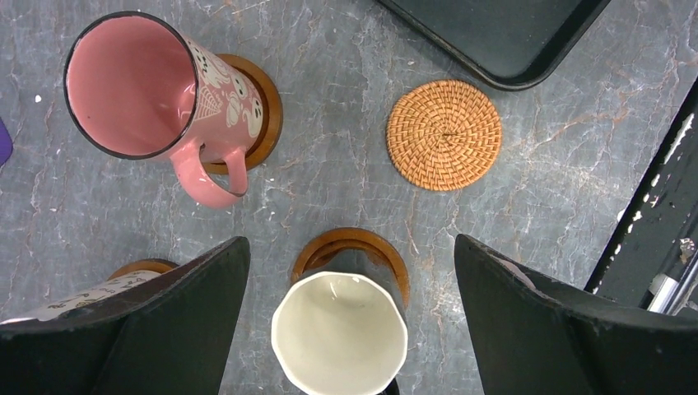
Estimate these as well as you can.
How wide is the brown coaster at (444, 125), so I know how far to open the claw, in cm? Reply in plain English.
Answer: 9.8 centimetres or so.
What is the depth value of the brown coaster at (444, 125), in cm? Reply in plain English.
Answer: 31.1 centimetres or so.
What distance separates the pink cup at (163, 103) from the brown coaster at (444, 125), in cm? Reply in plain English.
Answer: It comes to 24.2 centimetres.
